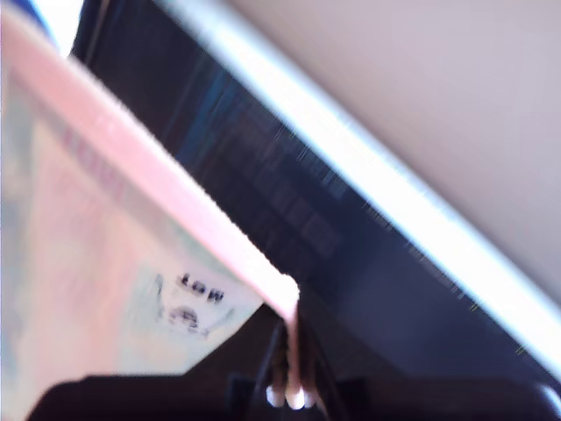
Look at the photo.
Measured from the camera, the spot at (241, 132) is 12.4 in away.
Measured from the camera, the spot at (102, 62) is 14.8 in away.
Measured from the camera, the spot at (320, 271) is 12.0 in away.
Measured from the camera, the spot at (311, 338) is 3.8 in away.
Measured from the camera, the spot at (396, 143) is 11.4 in away.
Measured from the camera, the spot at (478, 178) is 10.9 in away.
